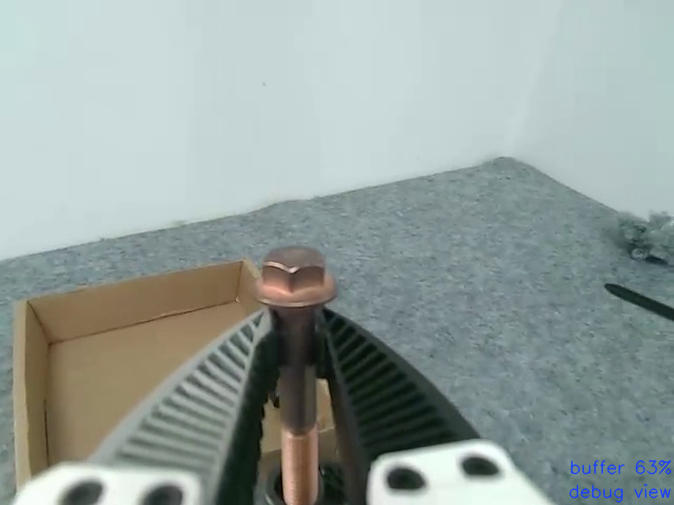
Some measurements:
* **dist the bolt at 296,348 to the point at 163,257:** 32.5cm.
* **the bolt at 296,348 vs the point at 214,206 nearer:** The bolt at 296,348.
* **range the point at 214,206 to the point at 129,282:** 16.4cm.
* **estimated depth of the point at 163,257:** 40.9cm.
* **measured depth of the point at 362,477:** 7.6cm.
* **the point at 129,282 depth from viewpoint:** 31.7cm.
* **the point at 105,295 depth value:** 31.3cm.
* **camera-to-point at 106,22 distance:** 33.6cm.
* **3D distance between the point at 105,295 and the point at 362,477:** 28.3cm.
